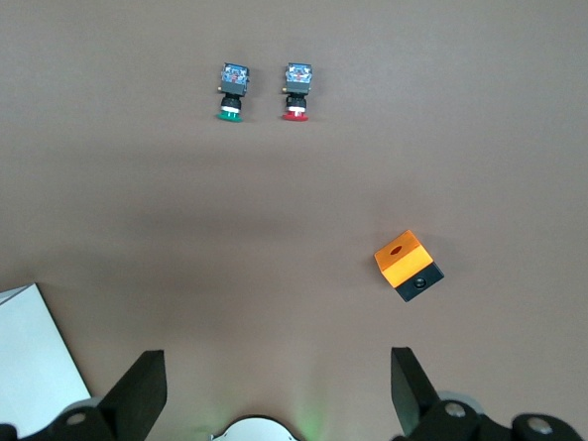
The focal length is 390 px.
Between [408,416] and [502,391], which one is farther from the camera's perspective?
[502,391]

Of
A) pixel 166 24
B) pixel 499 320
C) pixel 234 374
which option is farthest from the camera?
pixel 234 374

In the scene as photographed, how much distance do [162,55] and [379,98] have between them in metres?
0.328

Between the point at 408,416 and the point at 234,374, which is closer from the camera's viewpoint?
the point at 408,416

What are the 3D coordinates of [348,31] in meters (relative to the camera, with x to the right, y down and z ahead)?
(0.078, -0.273, 0.544)

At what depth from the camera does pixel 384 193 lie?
61.0 cm

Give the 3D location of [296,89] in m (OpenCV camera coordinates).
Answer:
(0.004, -0.187, 0.544)

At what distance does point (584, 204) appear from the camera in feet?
1.969

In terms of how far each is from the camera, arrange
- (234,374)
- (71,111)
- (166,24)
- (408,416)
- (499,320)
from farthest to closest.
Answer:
(234,374) > (499,320) > (71,111) > (166,24) > (408,416)

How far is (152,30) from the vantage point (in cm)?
55.5

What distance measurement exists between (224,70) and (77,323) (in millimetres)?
518

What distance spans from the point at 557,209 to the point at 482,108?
0.212m

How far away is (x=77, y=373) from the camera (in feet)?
2.341

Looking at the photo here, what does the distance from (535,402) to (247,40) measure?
0.820 m

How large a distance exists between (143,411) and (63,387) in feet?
2.229

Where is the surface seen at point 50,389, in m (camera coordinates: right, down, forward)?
(-0.402, 0.280, 0.641)

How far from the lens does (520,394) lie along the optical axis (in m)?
0.709

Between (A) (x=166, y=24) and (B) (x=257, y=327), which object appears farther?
(B) (x=257, y=327)

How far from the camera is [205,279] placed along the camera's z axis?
0.666m

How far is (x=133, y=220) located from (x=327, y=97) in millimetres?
372

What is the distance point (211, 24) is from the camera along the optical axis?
549 millimetres

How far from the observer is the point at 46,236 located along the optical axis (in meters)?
0.654

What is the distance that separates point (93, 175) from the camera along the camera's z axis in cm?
62.1
